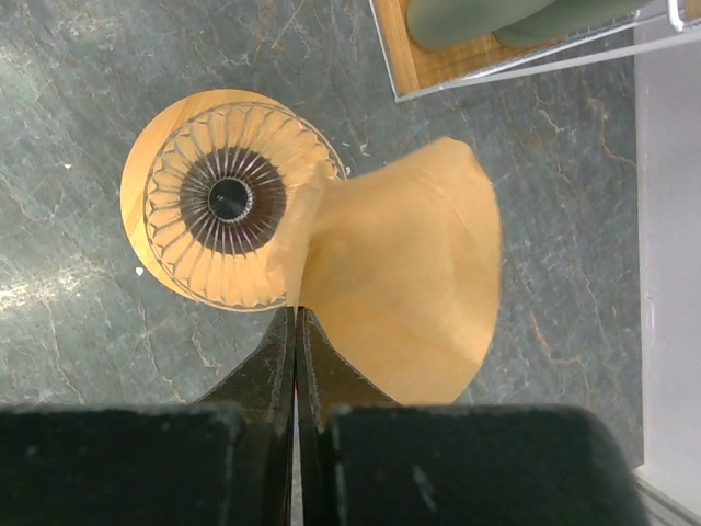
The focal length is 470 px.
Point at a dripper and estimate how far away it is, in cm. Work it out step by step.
Position in the image: (217, 203)
Edge pixels: (190, 296), (275, 104)
Apparent size = √((275 - 190)² + (296 - 104)²) = 210 px
Real size ≈ 11.7 cm
Depth = focal length × real size / apparent size = 470 × 11.7 / 210 = 26.2 cm
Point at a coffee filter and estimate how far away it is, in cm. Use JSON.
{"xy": [409, 285], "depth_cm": 16.1}
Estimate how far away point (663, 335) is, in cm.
58.2
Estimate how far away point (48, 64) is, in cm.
34.5
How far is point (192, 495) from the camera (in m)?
0.03
